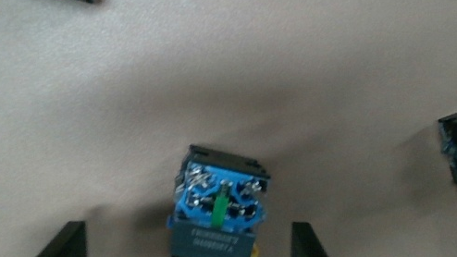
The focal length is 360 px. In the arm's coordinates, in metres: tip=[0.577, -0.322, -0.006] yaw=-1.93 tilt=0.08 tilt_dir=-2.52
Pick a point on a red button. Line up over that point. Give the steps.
Red button: pixel (214, 231)
Spot straight below the gripper: (189, 230)
Error right in the picture: about 0.010 m
Error up in the picture: about 0.012 m
Picture right, in the arm's axes = (cos(yaw), sin(yaw)) = (cos(-1.93), sin(-1.93)) = (-0.352, -0.936)
Picture up, in the arm's axes = (-sin(yaw), cos(yaw)) = (0.936, -0.352)
Move = error right * picture right + error up * picture up = 0.010 * (-0.352, -0.936) + 0.012 * (0.936, -0.352) = (0.008, -0.014) m
Target = tip + move = (0.577, -0.322) + (0.008, -0.014) = (0.585, -0.336) m
Length of the move = sqrt(0.008^2 + (-0.014)^2) = 0.016 m
Lined up before moving (within 0.02 m)? 0.016 < 0.02, so yes
